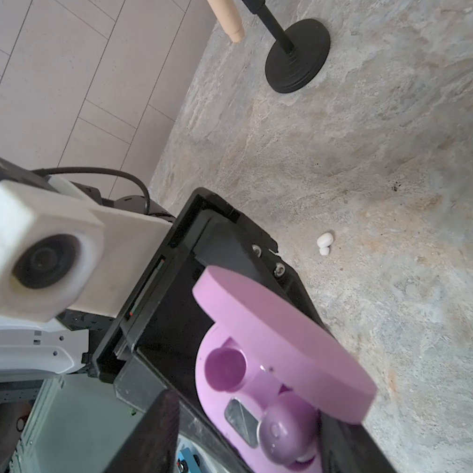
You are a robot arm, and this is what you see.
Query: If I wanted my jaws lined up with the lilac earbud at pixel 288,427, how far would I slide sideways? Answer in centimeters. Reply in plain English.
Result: 1.0 cm right, approximately.
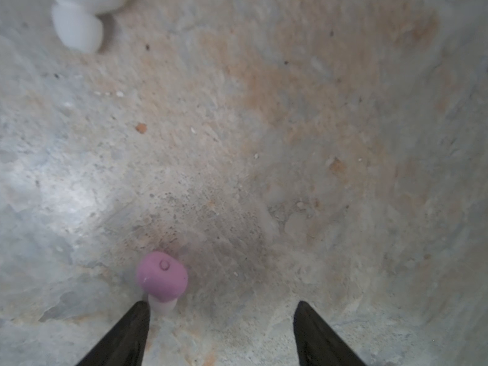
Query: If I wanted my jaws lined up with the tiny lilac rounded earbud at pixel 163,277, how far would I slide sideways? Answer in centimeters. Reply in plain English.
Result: 2.4 cm left, approximately.
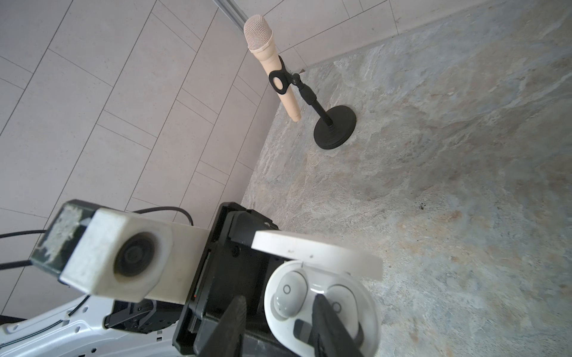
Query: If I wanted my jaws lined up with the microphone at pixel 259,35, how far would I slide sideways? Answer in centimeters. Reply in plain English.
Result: 3.4 cm left, approximately.
